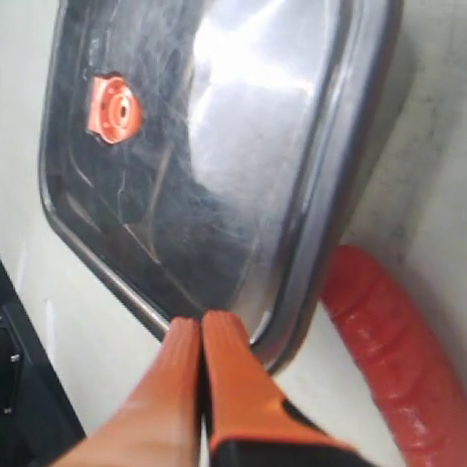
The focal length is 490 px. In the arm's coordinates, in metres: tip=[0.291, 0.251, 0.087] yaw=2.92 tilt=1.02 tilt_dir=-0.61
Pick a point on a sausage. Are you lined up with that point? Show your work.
Sausage: pixel (404, 362)
Spot straight below the gripper: (406, 321)
Gap right in the image ≈ 0.001 m
Gap up in the image ≈ -0.013 m
Image right, in the arm's axes = (cos(yaw), sin(yaw)) = (cos(2.92), sin(2.92)) = (-0.976, 0.220)
Image up, in the arm's axes = (-sin(yaw), cos(yaw)) = (-0.220, -0.976)
Move = gap right * image right + gap up * image up = 0.001 * (-0.976, 0.220) + (-0.013) * (-0.220, -0.976) = (0.002, 0.013) m
New position = tip + move = (0.291, 0.251) + (0.002, 0.013) = (0.293, 0.264) m
Distance to move = sqrt(0.002^2 + 0.013^2) = 0.013 m
Lined up (within 0.02 m)? 0.013 < 0.02, so yes
